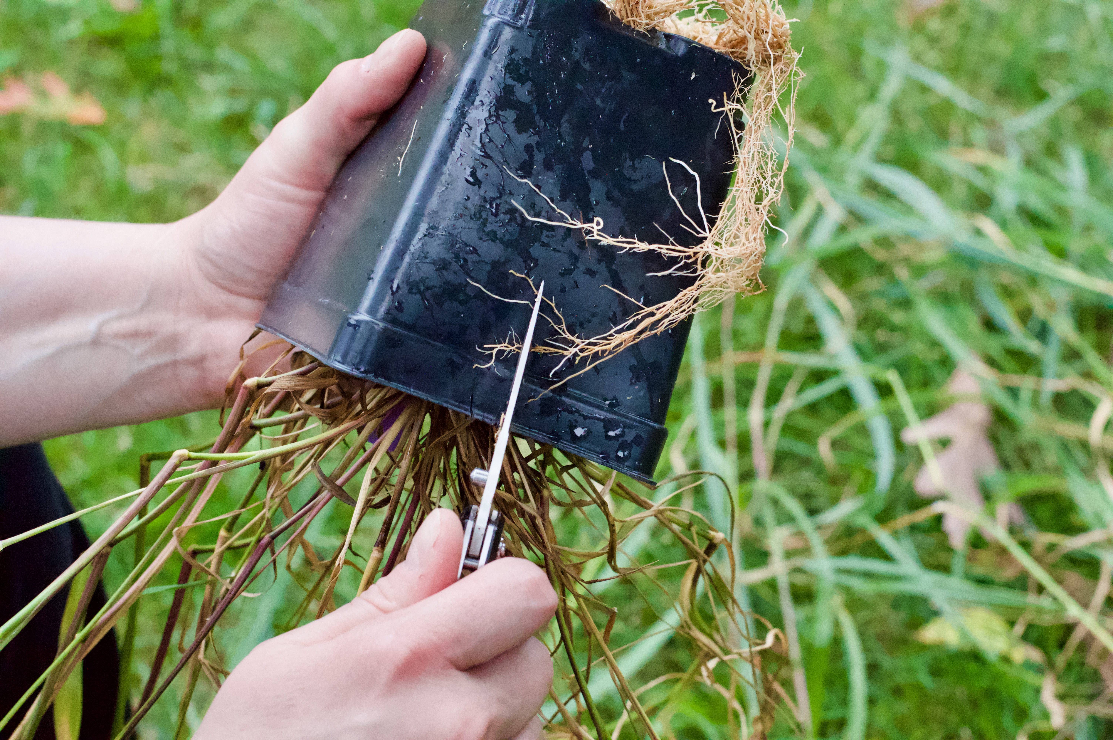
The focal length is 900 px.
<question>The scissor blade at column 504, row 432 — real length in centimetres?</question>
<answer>9.1</answer>
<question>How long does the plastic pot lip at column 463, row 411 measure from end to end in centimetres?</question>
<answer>14.5</answer>
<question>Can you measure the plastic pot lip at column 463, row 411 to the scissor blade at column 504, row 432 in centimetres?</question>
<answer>1.7</answer>
